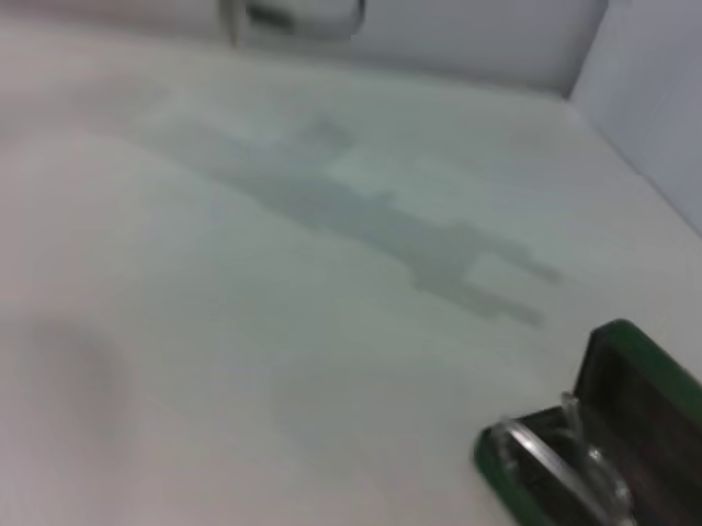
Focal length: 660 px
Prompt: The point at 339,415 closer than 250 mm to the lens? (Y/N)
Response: N

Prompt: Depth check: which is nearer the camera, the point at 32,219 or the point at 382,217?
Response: The point at 32,219

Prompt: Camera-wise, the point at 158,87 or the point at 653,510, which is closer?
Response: The point at 653,510

